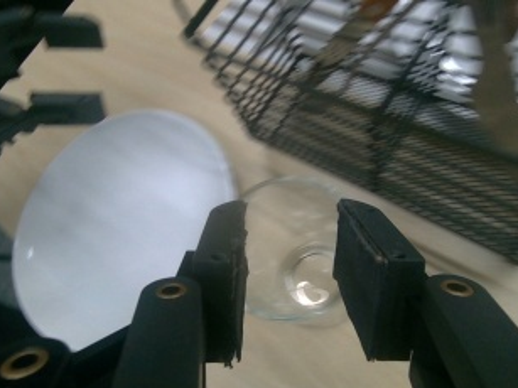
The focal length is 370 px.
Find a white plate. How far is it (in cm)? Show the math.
Position in the image: (130, 189)
Edge pixels: (23, 311), (200, 127)
Apparent size = √((200 − 23)² + (311 − 127)²) = 255 px
True size ≈ 20.3 cm
Distance from the camera = focal length × true size ÷ apparent size = 370 × 20.3 ÷ 255 = 29.5 cm
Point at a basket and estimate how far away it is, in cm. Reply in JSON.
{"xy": [417, 123], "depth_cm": 13.6}
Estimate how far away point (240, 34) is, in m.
0.35
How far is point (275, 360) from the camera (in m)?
0.24
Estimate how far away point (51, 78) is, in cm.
42.1
